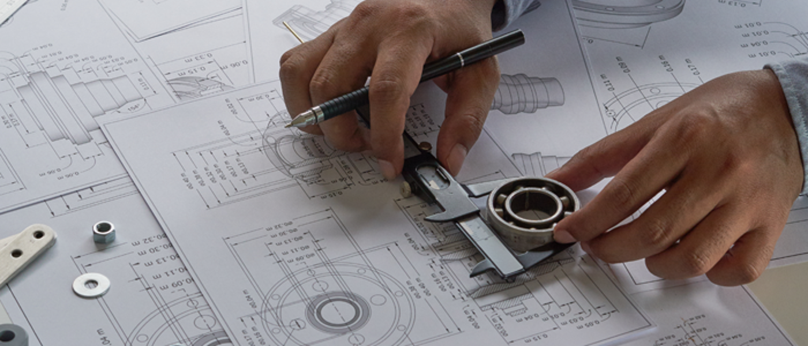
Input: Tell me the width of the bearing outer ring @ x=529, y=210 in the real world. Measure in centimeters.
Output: Probably around 4.5 cm.
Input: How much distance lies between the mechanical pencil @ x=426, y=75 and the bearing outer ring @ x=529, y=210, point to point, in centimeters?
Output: I get 9.5 cm.
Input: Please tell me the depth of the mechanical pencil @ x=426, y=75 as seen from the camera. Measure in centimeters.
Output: 60.4 cm or so.
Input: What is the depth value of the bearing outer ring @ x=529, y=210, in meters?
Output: Roughly 0.565 m.
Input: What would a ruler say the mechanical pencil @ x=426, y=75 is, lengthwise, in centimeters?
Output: Probably 13.6 cm.
